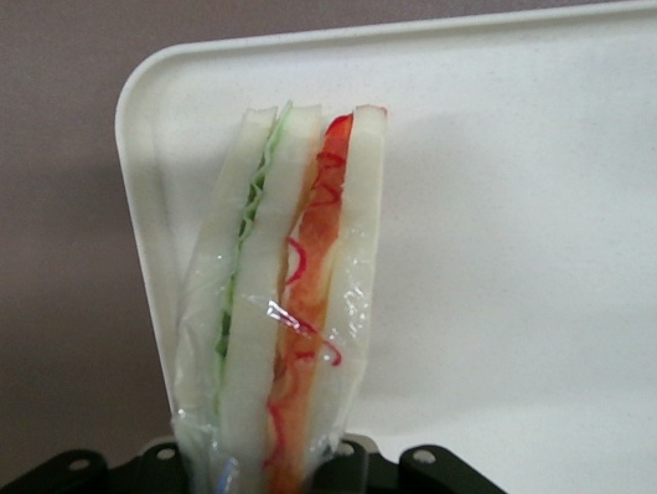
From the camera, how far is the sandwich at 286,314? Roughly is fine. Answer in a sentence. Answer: Judging by eye, the sandwich at 286,314 is 5 inches from the camera.
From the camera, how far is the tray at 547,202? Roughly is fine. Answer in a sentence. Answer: Judging by eye, the tray at 547,202 is 8 inches from the camera.
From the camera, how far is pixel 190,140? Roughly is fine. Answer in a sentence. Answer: Judging by eye, pixel 190,140 is 8 inches from the camera.
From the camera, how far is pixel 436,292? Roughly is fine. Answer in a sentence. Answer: Judging by eye, pixel 436,292 is 8 inches from the camera.
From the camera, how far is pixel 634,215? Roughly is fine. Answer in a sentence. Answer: Judging by eye, pixel 634,215 is 8 inches from the camera.
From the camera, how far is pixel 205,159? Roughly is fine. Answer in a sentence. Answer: Judging by eye, pixel 205,159 is 8 inches from the camera.
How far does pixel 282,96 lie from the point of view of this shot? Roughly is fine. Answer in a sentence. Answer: In this image, the depth of pixel 282,96 is roughly 8 inches.
